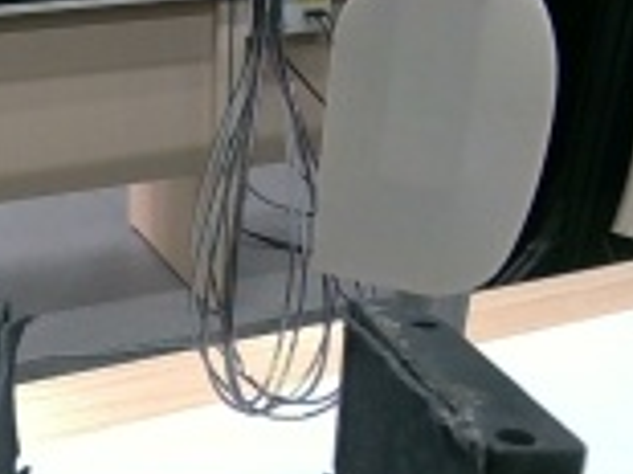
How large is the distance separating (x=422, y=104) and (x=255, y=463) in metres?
0.271

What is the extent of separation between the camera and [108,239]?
2.378m

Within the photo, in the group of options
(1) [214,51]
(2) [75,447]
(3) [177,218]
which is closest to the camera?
(2) [75,447]

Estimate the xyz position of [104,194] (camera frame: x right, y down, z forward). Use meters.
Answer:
(-0.653, -0.135, 2.683)

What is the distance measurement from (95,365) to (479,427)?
5.787 ft

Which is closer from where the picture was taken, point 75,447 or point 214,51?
point 75,447

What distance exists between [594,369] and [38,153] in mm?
1335

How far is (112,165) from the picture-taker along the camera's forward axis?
1.751 metres

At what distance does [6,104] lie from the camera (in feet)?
5.197

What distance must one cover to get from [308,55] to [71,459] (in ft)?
4.893

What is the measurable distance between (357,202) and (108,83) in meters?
1.542

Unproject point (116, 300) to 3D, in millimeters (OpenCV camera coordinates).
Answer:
(-470, 147, 2041)

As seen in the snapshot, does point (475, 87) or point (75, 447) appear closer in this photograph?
point (475, 87)

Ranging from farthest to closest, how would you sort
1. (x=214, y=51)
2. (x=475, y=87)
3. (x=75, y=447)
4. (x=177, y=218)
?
(x=177, y=218), (x=214, y=51), (x=75, y=447), (x=475, y=87)

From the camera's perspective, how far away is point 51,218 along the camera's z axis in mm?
2475

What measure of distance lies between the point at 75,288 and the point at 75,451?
173.4 centimetres

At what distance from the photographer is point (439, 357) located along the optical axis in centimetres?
9.6

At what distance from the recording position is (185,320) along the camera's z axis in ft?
6.456

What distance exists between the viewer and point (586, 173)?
1.604 metres

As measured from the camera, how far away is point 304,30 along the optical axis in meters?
1.795

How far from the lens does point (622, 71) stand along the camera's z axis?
1537mm

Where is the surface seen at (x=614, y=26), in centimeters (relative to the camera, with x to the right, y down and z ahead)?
(43.7, -31.6, 151.9)
